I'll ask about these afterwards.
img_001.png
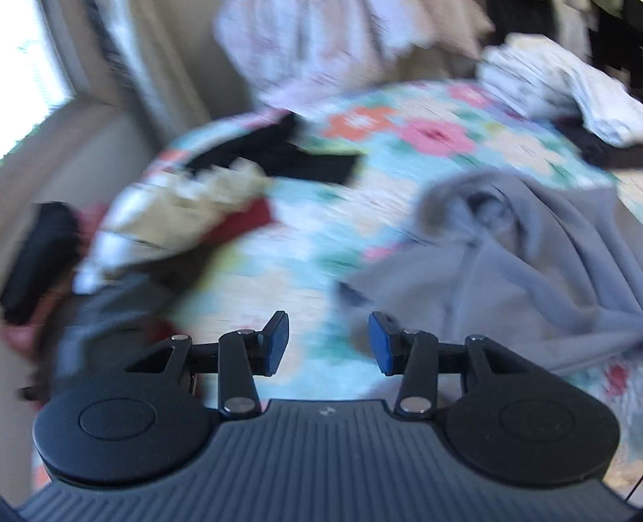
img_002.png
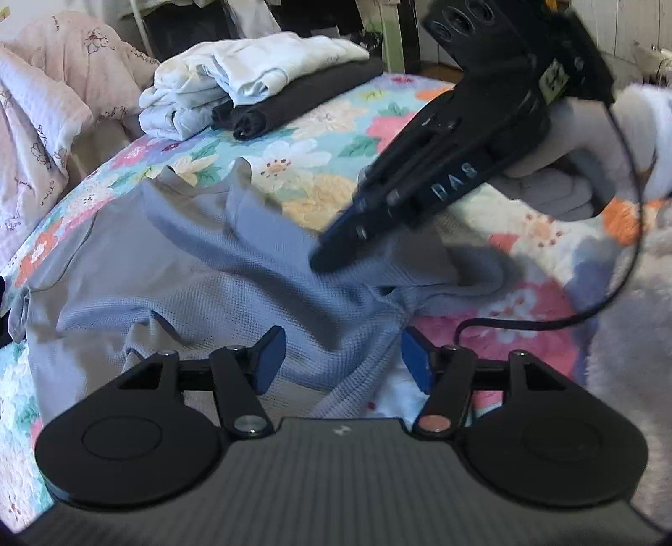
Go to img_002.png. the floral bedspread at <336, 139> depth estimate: 441 mm
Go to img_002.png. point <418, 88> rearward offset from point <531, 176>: 404 mm
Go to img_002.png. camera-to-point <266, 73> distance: 457 mm
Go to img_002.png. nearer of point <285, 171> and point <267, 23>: point <285, 171>
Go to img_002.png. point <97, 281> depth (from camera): 316 mm
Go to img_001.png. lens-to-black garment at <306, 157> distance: 573 mm
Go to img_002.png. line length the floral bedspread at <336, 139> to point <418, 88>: 248 mm
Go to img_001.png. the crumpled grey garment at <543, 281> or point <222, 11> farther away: point <222, 11>
